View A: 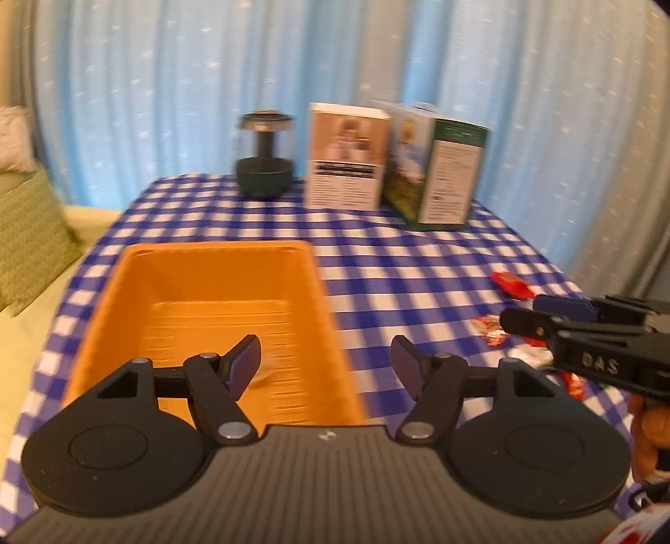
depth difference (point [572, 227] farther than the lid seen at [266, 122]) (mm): 320
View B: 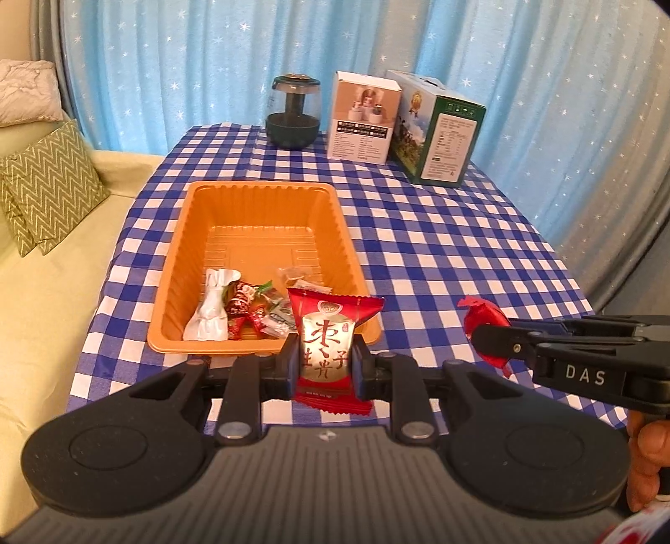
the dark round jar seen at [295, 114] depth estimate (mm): 636
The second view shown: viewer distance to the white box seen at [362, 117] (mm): 606
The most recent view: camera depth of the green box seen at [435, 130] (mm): 551
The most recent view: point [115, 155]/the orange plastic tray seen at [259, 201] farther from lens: point [115, 155]
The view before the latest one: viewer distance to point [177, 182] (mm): 638
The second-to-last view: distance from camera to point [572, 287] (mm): 447
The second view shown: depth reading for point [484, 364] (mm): 343
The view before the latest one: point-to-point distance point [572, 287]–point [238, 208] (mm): 637
